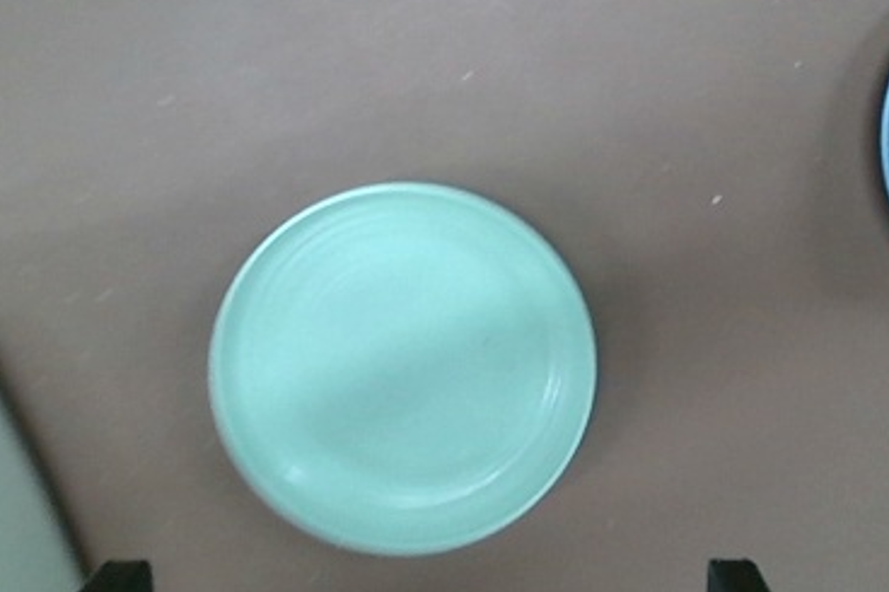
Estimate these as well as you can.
<question>For my lab report, what is the width of the mint-green plate located at column 402, row 373? Roughly is fine.</question>
<answer>201 mm</answer>
